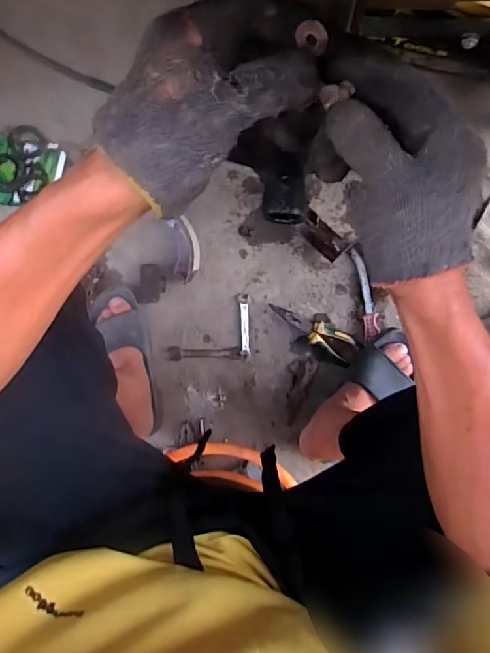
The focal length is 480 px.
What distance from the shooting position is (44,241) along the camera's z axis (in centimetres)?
29.0

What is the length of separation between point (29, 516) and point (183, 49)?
0.412 meters

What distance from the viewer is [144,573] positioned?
0.380 metres

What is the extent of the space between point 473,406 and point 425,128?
0.601 ft

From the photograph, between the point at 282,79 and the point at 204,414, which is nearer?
the point at 282,79

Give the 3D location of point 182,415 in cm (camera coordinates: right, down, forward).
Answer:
(-11.5, 16.4, 88.4)

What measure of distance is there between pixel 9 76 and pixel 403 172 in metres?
0.882

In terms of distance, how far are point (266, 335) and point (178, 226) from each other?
25.1 centimetres

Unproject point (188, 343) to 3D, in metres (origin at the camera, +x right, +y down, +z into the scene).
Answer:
(-0.104, 0.031, 0.886)

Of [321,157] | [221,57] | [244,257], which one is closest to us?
[221,57]

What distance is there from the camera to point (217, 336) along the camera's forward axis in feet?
2.896

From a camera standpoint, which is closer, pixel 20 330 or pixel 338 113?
pixel 338 113

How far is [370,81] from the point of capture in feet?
0.904

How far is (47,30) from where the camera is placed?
0.843m

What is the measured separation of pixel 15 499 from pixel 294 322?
53.9cm

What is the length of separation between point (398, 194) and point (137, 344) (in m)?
0.656

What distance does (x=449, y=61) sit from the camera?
2.643 ft

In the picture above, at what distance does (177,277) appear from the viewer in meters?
0.869

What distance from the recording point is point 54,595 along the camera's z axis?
31.6cm

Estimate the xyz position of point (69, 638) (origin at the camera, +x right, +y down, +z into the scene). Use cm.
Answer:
(-10.5, 18.7, 28.7)

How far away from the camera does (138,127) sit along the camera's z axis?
264mm

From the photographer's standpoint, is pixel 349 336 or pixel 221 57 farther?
pixel 349 336

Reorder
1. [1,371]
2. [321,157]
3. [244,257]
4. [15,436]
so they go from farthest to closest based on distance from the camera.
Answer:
1. [244,257]
2. [15,436]
3. [1,371]
4. [321,157]
